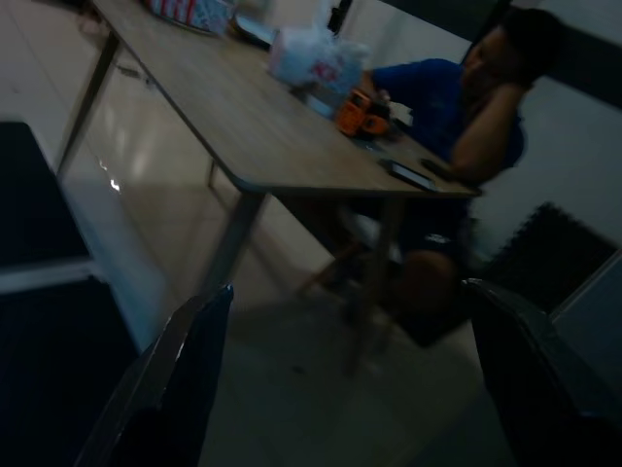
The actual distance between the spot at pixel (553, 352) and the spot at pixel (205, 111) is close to 61.5 centimeters.
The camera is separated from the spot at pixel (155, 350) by 7.7 centimeters.
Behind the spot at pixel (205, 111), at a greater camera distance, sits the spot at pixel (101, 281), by 58.6 centimeters.
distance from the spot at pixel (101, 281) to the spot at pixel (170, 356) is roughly 128.7 centimeters
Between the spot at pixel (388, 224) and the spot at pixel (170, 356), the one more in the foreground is the spot at pixel (170, 356).
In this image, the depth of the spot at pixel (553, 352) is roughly 7.6 centimeters.
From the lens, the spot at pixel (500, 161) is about 91.2 centimeters away.
